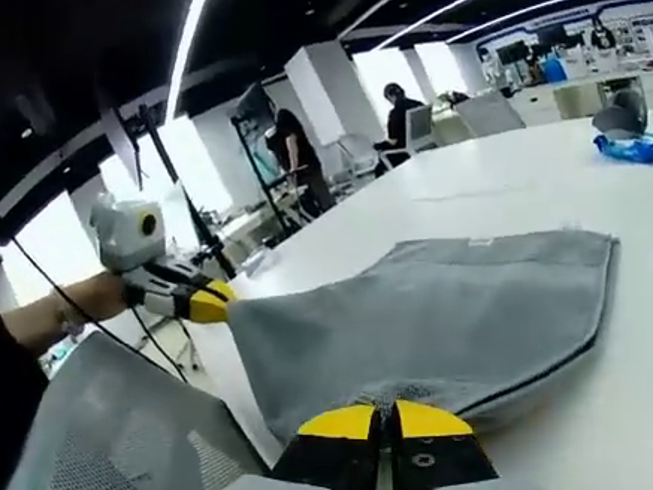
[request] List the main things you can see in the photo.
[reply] Gray fabric, white table, grippers, people, chairs, ceiling lights
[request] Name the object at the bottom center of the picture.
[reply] Black and yellow gripper jaws
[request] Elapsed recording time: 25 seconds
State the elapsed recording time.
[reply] The elapsed recording time is 25 seconds.
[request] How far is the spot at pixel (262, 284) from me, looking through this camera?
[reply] 29.2 in
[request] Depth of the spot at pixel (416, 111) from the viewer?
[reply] 101.5 in
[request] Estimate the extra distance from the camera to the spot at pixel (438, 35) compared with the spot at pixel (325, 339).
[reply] 193.9 in
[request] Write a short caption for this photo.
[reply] Grippers handling gray fabric in an office
